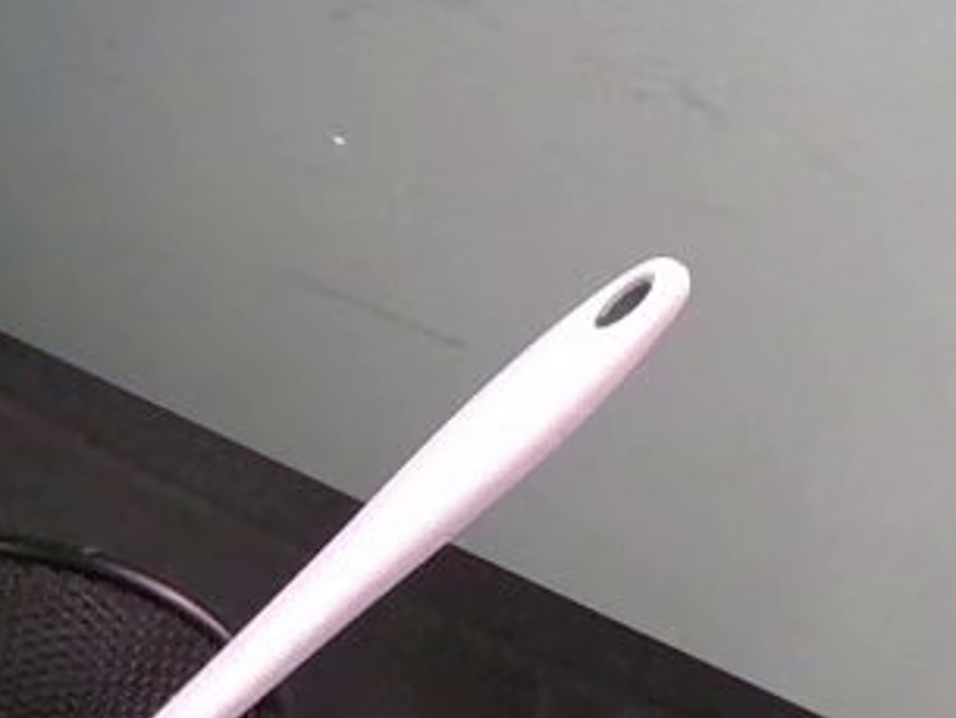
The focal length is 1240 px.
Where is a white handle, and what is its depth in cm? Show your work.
Location: (581, 359)
Opposite edges: (350, 521), (403, 579)
Size in the image = √((403 - 350)² + (579 - 521)²) = 79 px
Real size ≈ 1.2 cm
Distance = focal length × real size / size in the image = 1240 × 1.2 / 79 = 18.8 cm
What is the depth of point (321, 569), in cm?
18.8
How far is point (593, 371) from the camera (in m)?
0.181
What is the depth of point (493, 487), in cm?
18.4
